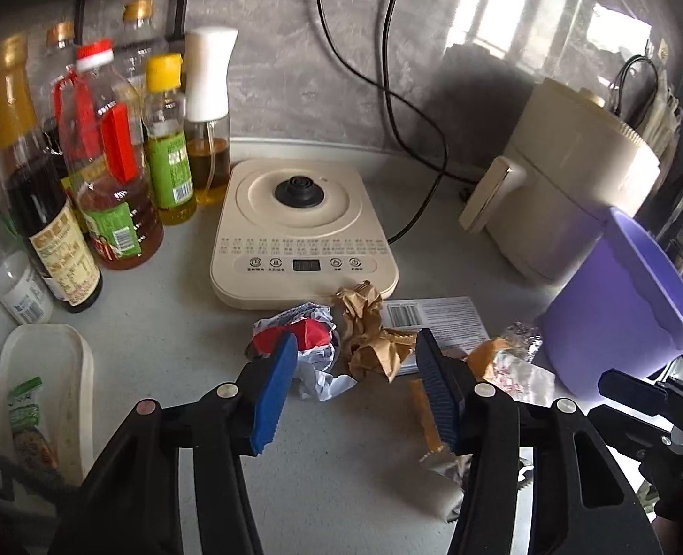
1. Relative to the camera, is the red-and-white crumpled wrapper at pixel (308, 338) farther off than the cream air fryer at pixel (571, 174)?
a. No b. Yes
a
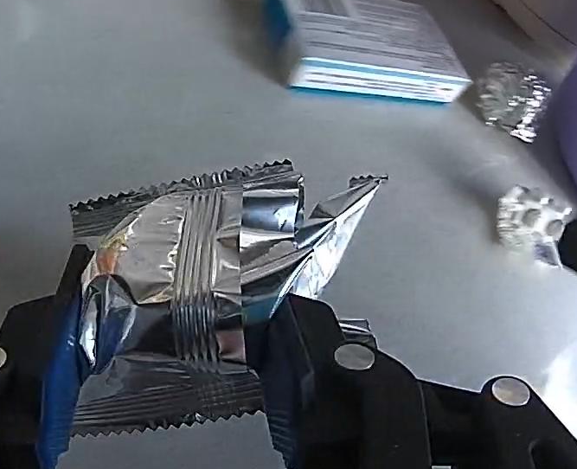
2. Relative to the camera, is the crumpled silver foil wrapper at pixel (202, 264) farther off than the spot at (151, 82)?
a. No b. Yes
a
